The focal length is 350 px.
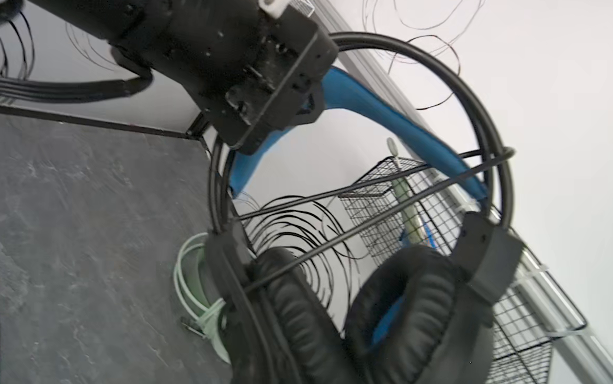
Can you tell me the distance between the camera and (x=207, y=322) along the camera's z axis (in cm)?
53.4

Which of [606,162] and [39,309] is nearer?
[39,309]

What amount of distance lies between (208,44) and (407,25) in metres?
0.566

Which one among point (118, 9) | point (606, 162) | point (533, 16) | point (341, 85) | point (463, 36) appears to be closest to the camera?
point (118, 9)

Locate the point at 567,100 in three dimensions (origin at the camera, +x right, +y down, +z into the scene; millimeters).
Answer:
(338, -114, 507)

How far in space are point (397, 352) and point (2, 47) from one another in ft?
2.240

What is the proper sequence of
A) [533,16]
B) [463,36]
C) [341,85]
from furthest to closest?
1. [463,36]
2. [533,16]
3. [341,85]

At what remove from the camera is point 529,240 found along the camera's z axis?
53.3 centimetres

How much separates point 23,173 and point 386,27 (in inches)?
25.57

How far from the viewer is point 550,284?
49.1 centimetres

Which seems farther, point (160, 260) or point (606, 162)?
point (160, 260)

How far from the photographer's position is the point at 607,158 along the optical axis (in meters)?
0.488

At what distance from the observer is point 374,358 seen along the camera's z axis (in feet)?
0.667

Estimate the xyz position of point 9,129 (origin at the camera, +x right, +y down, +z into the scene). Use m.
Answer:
(-0.480, -0.093, 0.504)

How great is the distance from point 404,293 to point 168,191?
1.889ft

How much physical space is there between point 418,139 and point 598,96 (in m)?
0.411

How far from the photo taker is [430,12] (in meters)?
0.603

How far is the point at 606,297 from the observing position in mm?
491

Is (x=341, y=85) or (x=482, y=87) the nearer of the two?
(x=341, y=85)

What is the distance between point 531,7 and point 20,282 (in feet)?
2.540

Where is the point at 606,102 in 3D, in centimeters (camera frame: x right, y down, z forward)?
(36.9, -10.6, 48.6)

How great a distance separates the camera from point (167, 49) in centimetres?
14.0

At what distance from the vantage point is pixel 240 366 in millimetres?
90
